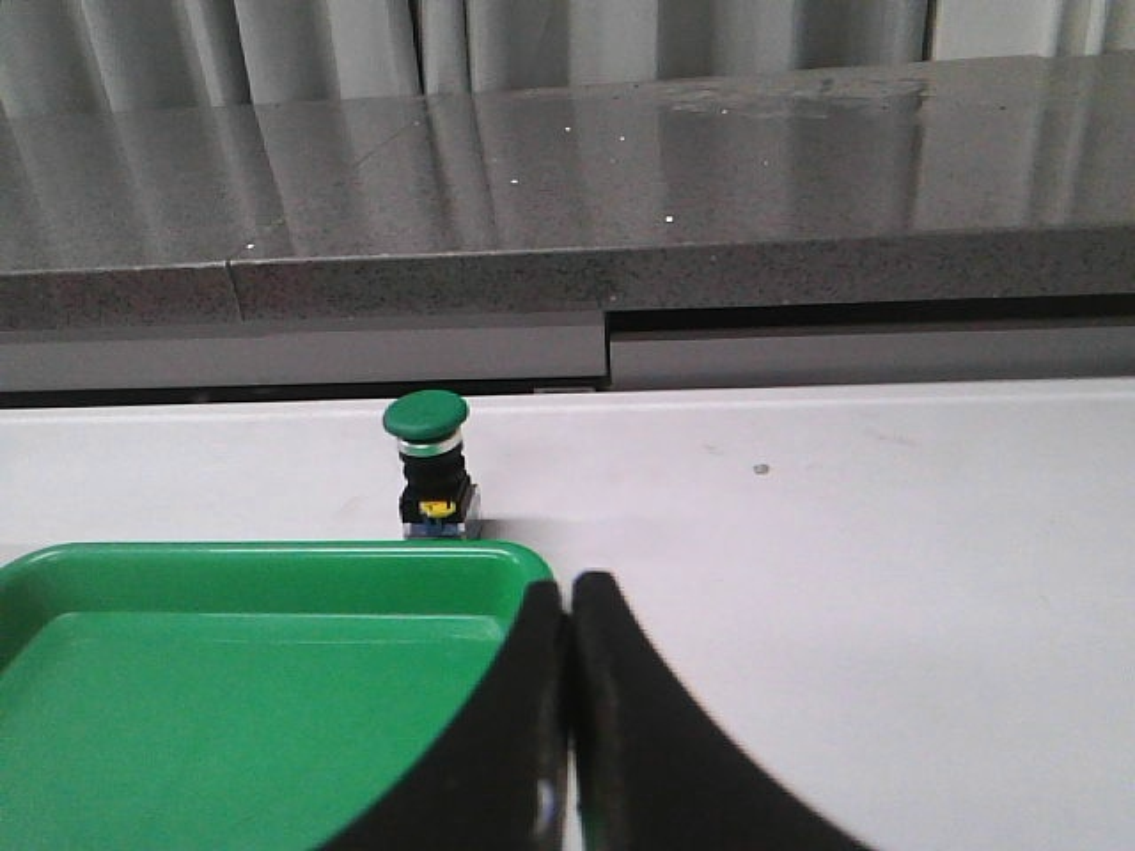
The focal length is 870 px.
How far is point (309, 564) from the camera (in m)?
0.39
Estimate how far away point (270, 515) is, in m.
0.46
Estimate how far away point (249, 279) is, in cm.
53.0
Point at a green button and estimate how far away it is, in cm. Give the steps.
Location: (428, 415)
Edges: (383, 416), (467, 416)
Size in pixels = 467 - 383 = 84 px
True size ≈ 3.7 cm
Depth = focal length × true size / size in pixels = 870 × 3.7 / 84 = 38.3 cm
